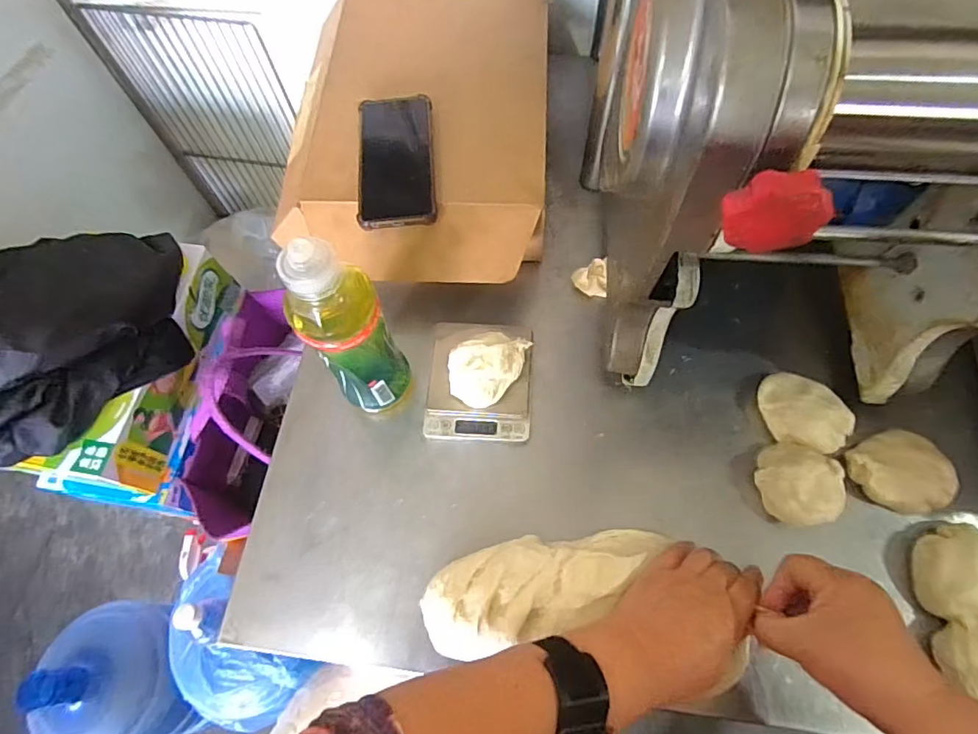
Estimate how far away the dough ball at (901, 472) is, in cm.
47.7
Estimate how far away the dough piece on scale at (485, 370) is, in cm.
52.1
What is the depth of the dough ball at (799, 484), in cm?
47.5
